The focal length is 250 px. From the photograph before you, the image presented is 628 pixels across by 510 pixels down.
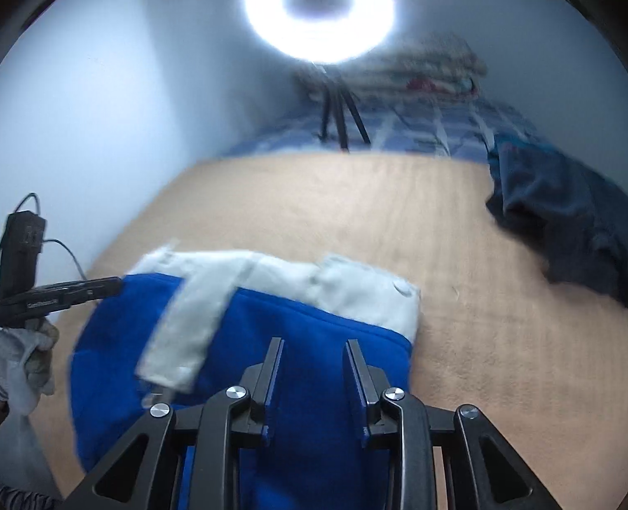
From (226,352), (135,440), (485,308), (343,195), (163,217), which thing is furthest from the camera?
(163,217)

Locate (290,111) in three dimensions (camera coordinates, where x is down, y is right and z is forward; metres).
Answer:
(-0.577, -0.088, 0.896)

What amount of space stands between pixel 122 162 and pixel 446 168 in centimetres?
65.1

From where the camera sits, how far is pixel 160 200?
20.10 inches

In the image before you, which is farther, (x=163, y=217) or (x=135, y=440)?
(x=163, y=217)

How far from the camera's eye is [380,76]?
77.0 cm

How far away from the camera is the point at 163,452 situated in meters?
0.043

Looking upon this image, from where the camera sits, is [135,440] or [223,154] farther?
[223,154]

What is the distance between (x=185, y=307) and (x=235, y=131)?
689mm

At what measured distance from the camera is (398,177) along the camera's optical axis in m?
0.367

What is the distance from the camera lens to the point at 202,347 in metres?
0.155

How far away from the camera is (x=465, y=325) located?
184 millimetres

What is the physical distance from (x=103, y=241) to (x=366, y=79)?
39.48 inches

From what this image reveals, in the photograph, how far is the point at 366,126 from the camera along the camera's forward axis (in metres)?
0.608

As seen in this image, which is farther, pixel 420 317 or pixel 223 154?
pixel 223 154

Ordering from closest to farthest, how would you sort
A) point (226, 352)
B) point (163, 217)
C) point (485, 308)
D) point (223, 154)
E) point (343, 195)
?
1. point (226, 352)
2. point (485, 308)
3. point (343, 195)
4. point (163, 217)
5. point (223, 154)

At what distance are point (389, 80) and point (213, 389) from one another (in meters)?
1.047

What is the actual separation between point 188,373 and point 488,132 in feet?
2.706

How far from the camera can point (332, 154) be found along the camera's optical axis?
0.470 m

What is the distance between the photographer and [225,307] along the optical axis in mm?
170

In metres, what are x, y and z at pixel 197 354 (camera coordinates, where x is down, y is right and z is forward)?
(0.068, -0.081, 0.153)

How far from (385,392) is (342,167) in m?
0.397

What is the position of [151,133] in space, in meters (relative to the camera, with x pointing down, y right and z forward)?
(-0.299, -0.380, 0.464)
